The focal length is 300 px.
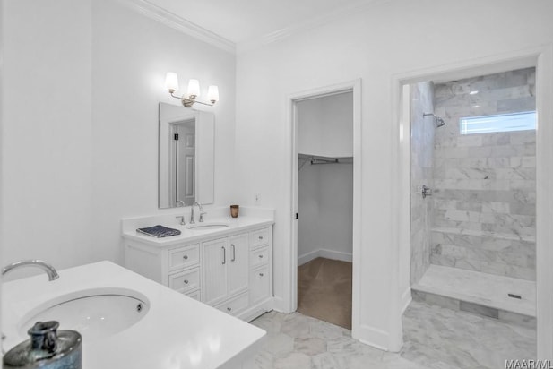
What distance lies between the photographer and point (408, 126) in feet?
9.69

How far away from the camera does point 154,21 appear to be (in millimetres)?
2518

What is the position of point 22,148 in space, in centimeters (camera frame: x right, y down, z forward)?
(-154, -22, 181)

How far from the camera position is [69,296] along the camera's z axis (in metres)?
1.28

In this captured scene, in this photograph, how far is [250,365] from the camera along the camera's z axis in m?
0.94

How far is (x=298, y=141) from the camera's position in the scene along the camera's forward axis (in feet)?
12.6

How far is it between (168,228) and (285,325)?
131cm

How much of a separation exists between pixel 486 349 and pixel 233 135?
2.89 meters

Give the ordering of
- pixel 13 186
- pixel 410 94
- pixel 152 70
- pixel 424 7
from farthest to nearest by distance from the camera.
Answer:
pixel 410 94, pixel 152 70, pixel 424 7, pixel 13 186

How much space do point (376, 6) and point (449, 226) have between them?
3.02m

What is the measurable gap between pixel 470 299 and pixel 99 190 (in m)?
3.36

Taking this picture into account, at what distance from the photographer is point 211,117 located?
9.84ft

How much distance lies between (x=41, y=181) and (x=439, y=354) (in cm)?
299

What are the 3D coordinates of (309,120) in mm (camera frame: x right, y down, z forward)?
(450, -869, 4030)

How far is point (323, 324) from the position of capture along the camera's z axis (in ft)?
8.56

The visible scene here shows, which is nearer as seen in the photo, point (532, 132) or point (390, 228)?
point (390, 228)

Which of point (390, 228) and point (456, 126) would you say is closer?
point (390, 228)

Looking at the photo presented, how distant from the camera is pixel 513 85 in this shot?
363cm

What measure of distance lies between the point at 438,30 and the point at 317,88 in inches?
38.4

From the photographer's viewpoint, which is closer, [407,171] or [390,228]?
[390,228]

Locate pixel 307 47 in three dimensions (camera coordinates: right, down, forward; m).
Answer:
(0.29, -1.25, 2.71)

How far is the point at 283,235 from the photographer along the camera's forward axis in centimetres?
289

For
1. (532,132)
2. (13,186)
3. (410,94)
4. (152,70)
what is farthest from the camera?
(532,132)
